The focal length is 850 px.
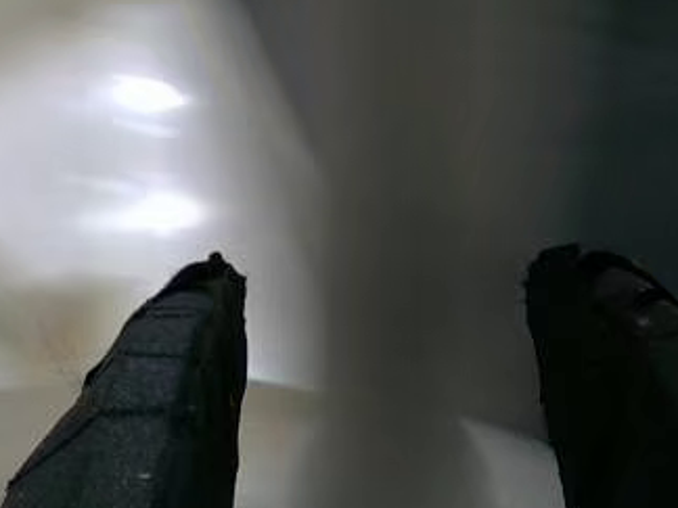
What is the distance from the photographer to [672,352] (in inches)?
2.96

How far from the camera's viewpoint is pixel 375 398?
0.103 meters

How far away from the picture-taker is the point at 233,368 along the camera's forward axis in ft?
0.296

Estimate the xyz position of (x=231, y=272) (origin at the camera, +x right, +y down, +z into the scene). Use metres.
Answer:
(-0.012, 0.002, 0.093)

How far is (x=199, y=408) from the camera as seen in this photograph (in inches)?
2.88

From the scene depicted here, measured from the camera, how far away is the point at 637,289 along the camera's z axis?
0.279 feet

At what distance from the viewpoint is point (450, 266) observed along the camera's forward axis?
9.7cm

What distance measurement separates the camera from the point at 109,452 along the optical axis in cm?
6.7

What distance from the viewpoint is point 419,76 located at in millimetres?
86

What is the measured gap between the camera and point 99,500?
0.064 metres
